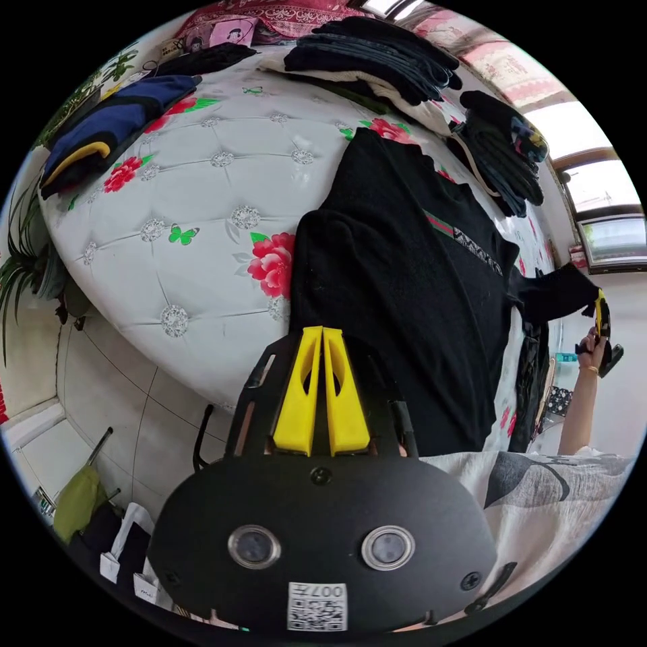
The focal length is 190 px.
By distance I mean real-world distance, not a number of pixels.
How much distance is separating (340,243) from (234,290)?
11.4cm

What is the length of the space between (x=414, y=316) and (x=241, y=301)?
190mm

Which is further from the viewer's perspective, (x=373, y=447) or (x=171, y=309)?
(x=171, y=309)

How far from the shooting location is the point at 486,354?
0.867ft

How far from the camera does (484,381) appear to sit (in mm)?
267

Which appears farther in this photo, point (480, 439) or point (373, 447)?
point (480, 439)

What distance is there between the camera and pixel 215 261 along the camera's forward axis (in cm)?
15.7

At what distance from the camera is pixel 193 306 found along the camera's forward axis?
0.148m

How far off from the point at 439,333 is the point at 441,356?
0.031 meters

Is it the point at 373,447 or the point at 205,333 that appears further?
the point at 205,333

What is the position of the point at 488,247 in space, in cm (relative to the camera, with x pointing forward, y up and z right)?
(28.8, 16.9, 34.0)

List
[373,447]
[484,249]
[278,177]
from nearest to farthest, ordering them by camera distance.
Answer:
[373,447], [278,177], [484,249]

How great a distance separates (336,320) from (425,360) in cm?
12.7

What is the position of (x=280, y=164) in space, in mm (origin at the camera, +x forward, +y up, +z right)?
(175, 198, -56)

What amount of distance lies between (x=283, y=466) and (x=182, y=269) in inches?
7.32

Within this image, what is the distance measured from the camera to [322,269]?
181 millimetres

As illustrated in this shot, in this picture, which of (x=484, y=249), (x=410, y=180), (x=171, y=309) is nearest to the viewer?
(x=171, y=309)

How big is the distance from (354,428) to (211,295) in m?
0.162

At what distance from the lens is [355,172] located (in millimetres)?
188

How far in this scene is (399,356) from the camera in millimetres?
210

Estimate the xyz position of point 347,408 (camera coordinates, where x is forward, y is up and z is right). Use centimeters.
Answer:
(7.3, -3.2, 0.9)

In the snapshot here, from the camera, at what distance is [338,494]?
0.135ft

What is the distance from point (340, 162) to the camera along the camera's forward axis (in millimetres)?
189
